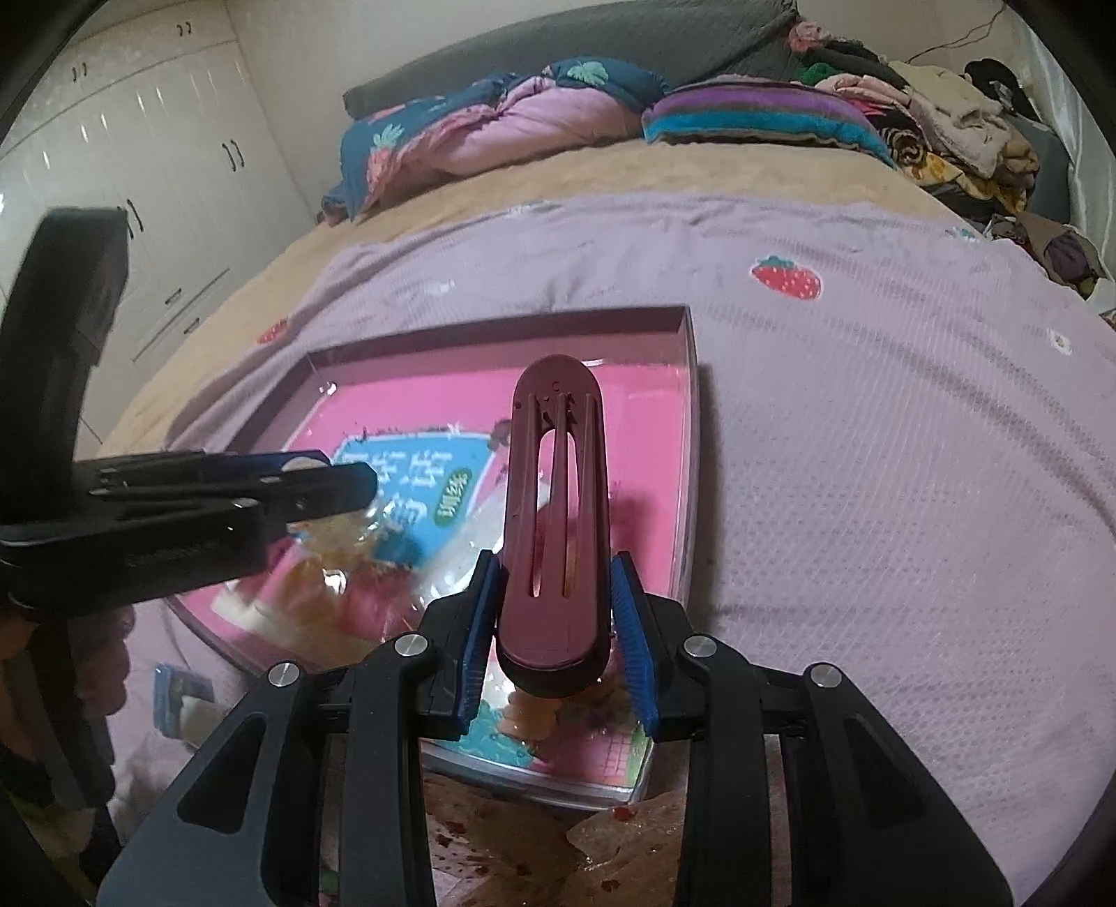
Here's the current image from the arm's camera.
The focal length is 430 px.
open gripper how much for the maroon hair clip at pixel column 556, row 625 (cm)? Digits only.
3.0

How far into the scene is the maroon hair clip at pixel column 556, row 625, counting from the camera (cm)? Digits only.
9.8

